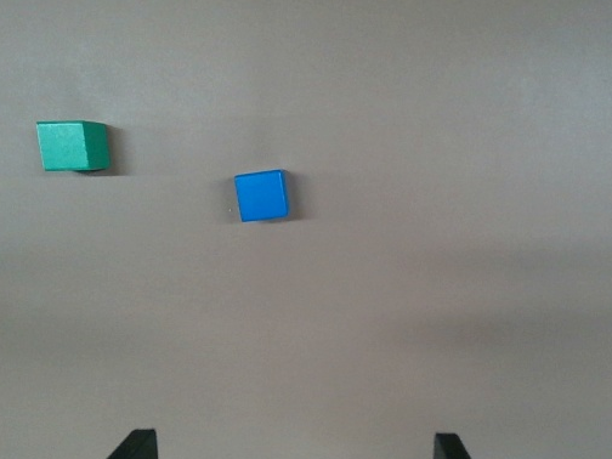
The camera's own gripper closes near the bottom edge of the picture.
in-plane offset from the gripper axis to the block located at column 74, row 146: left by 0.251 m, then up by 0.152 m
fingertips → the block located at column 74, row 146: 0.448 m
